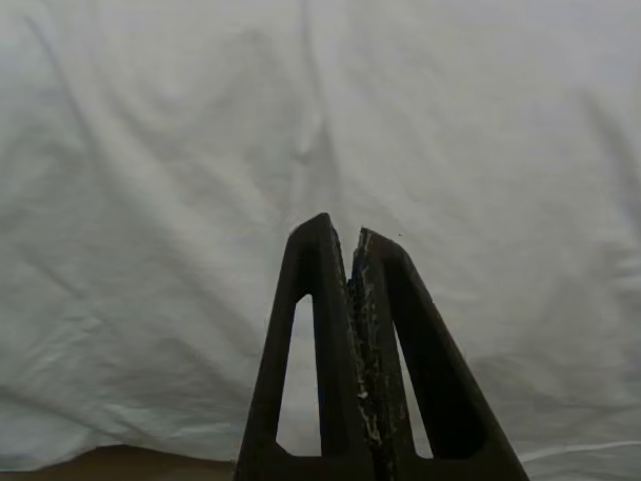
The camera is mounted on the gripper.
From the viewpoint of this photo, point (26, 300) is 43.0 centimeters away.
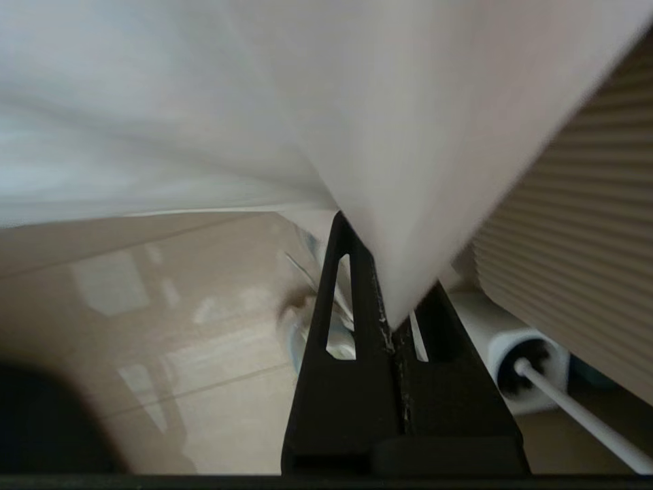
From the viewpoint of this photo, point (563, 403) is 44.3 centimeters away.
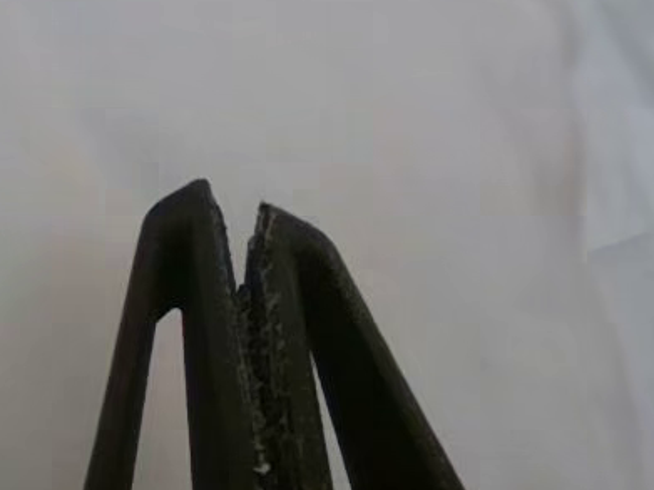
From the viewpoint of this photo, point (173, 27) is 18.7 centimeters away.
